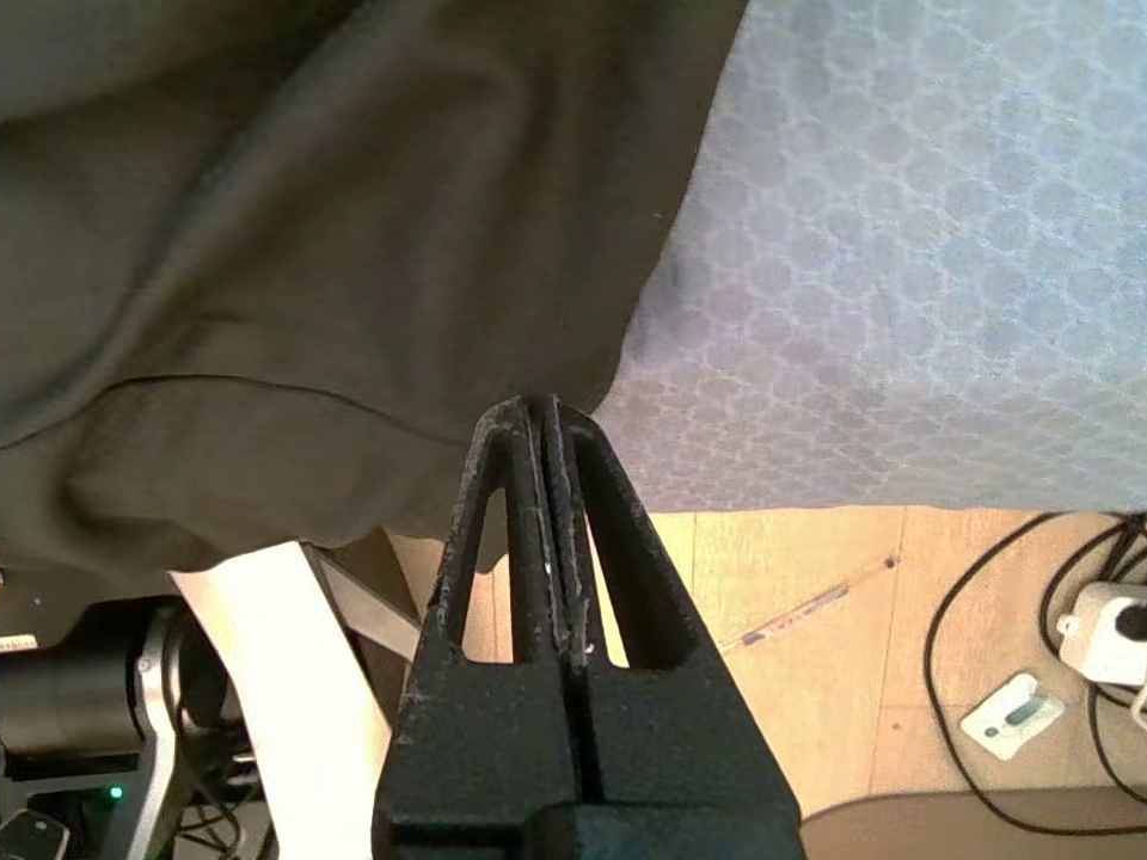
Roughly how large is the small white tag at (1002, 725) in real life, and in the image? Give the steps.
Real size ≈ 7.9 cm
Opposite edges: (980, 744), (1041, 692)
Apparent size = √((1041 − 980)² + (744 − 692)²) = 80 px
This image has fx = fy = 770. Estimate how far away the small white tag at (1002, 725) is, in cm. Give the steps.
Distance from the camera = focal length × real size / apparent size = 770 × 7.9 / 80 = 76.0 cm
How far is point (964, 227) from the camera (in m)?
0.118
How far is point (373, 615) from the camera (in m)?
0.567
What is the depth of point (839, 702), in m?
0.781
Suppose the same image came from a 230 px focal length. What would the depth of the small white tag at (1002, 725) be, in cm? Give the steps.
Distance from the camera = focal length × real size / apparent size = 230 × 7.9 / 80 = 22.7 cm
